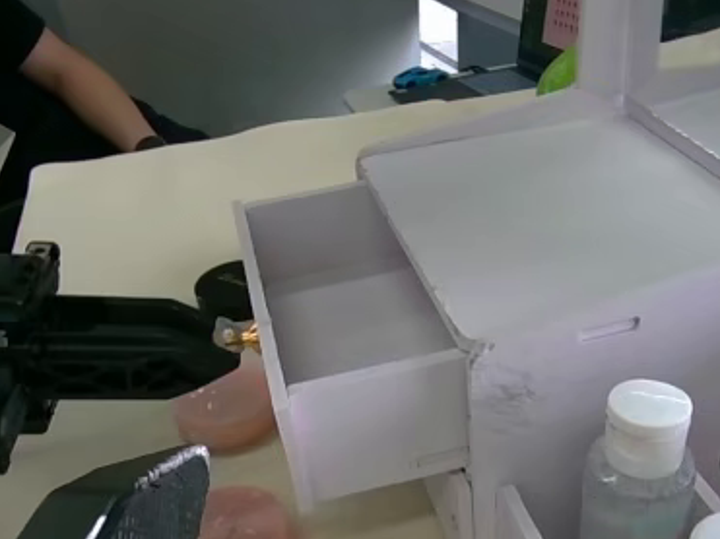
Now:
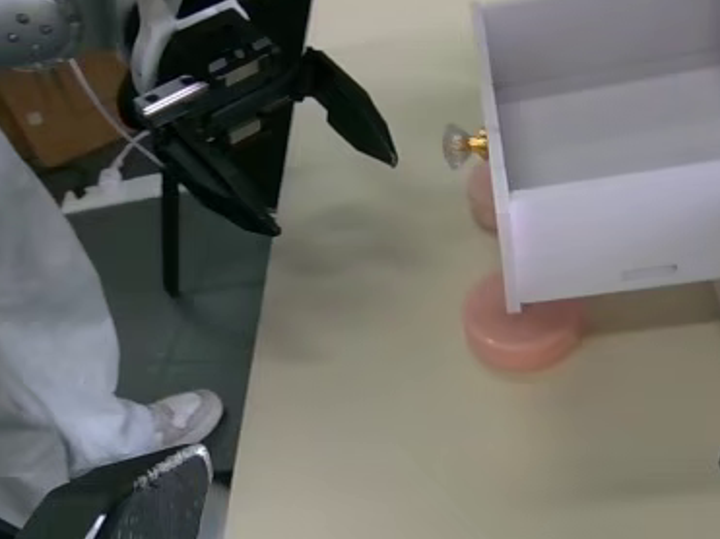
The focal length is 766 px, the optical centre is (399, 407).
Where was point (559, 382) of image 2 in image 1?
out of view
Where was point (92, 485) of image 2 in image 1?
on the gripper
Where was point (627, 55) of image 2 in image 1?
[302, 268]
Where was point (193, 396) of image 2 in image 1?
out of view
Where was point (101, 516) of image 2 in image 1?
on the gripper
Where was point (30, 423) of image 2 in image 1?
out of view
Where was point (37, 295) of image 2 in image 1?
out of view
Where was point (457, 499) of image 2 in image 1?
out of view
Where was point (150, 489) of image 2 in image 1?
on the gripper
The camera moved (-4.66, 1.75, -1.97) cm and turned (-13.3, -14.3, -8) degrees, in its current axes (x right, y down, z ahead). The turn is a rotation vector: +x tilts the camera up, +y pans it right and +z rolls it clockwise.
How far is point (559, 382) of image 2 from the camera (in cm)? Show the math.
Same point in image 1: out of view, so can't triangulate
Depth by eye: about 32.9 cm
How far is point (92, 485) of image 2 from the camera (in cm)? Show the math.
Same point in image 1: it moves with the camera, so can't triangulate
Depth by eye: about 8.0 cm
